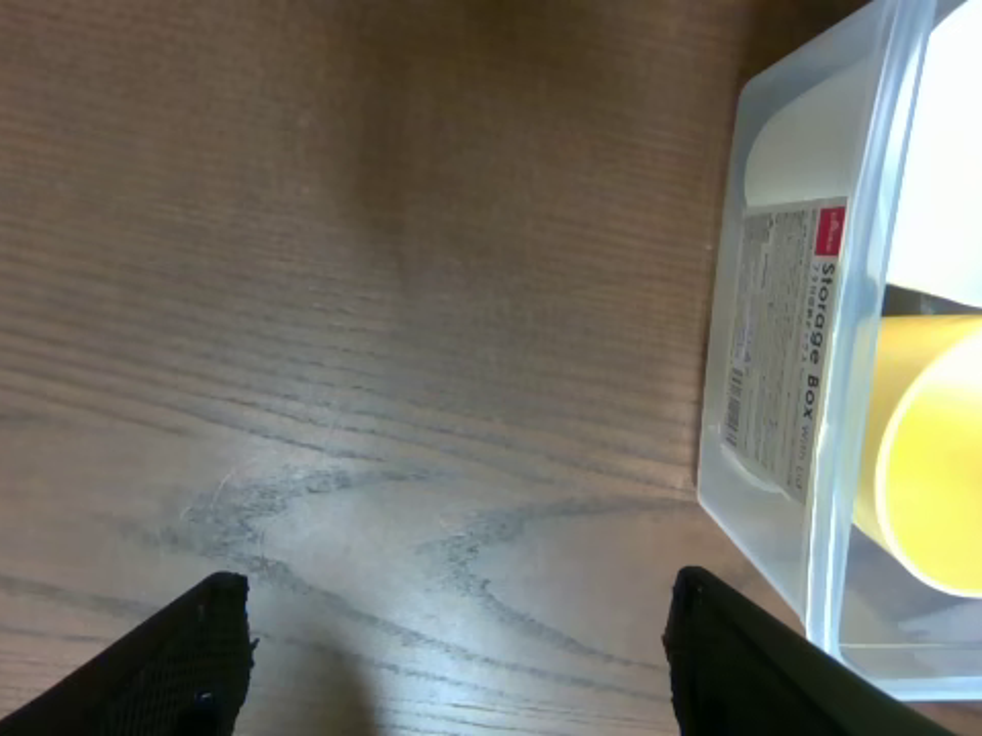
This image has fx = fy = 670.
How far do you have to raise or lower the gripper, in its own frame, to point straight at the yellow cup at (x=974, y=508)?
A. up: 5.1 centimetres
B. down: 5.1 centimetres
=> B
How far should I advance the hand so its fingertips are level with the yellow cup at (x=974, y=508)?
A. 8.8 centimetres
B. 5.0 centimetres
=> A
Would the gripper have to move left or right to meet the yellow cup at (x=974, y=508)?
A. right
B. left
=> A
